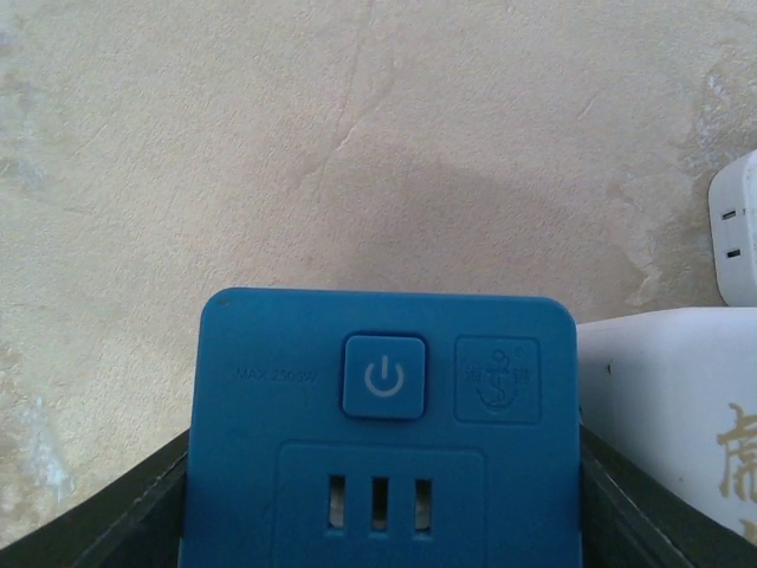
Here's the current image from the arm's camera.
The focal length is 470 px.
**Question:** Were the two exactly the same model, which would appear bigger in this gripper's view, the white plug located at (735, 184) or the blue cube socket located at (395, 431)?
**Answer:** the blue cube socket

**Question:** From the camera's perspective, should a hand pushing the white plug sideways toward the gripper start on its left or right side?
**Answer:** right

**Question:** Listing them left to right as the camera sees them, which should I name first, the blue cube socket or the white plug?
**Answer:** the blue cube socket

